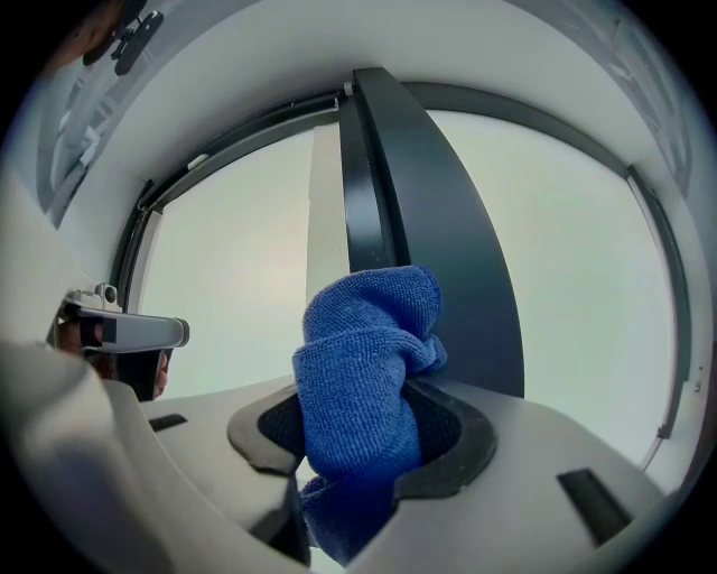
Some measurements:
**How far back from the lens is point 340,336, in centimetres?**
Depth: 6 centimetres.

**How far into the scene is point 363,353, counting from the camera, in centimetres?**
Around 6 centimetres.

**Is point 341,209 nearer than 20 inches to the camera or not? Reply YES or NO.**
YES.

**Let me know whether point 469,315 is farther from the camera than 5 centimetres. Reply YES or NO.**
YES.

